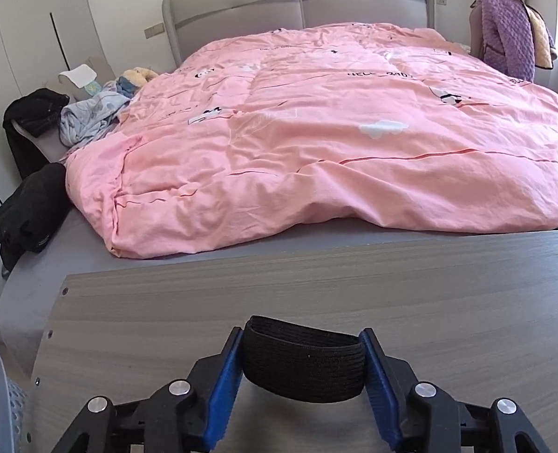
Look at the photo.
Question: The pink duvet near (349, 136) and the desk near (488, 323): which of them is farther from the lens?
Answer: the pink duvet

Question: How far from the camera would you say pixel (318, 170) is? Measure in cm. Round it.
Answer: 37 centimeters

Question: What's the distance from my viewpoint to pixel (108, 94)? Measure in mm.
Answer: 1183 millimeters

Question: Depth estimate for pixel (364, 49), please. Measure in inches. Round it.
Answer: 43 inches

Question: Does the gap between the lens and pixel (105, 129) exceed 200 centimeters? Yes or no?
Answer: no

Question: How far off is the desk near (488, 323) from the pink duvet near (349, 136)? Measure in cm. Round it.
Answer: 36 centimeters

